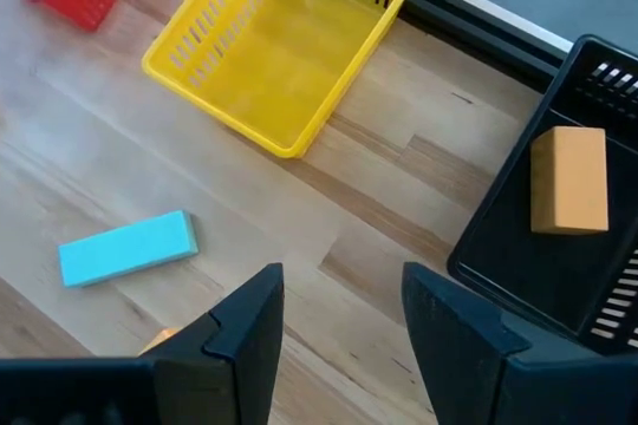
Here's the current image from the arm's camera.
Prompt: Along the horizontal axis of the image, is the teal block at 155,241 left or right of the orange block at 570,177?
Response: Left

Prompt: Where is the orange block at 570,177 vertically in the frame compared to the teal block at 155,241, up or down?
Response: Up

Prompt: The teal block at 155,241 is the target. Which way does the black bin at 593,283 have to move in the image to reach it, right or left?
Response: Left

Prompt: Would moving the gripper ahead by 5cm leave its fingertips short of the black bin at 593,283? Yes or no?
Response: Yes

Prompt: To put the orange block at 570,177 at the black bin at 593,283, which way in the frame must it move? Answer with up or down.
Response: Down

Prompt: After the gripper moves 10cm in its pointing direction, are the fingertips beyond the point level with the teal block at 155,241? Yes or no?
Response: No

